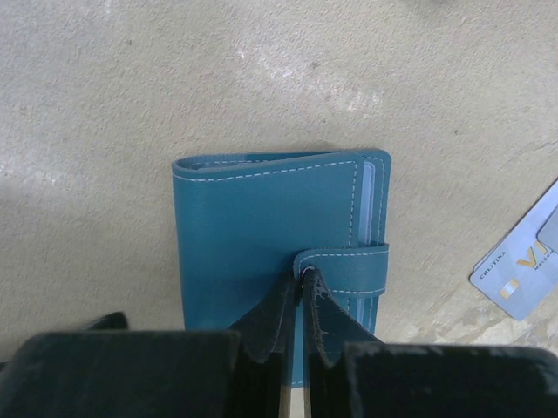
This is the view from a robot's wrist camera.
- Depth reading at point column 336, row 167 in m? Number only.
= 0.137
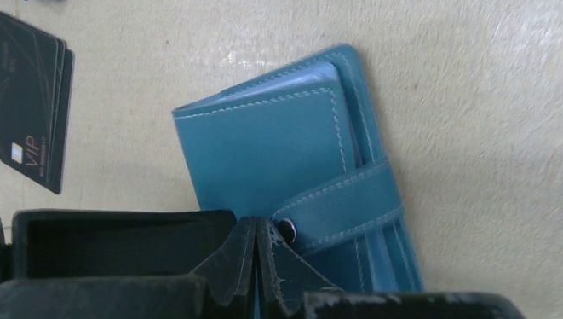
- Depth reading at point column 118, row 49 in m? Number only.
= 0.171
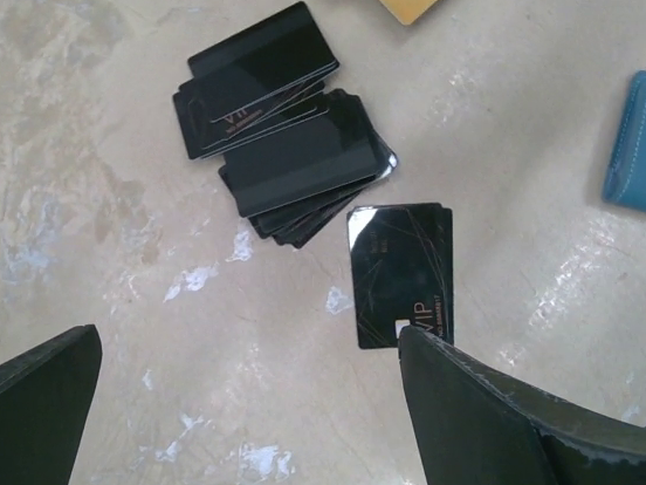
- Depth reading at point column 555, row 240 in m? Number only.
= 0.313
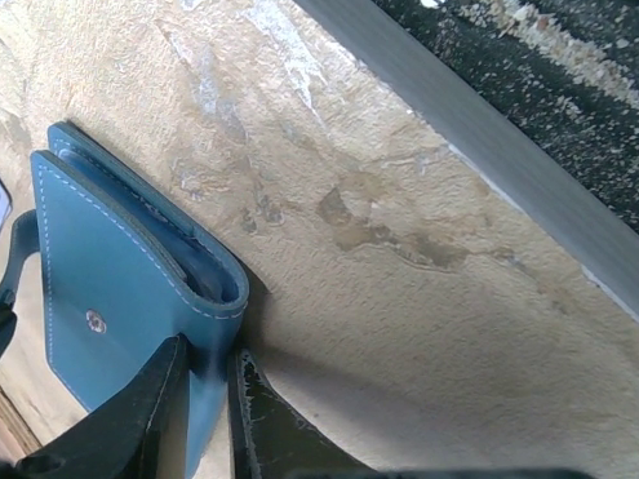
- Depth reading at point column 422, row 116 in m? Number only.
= 0.088
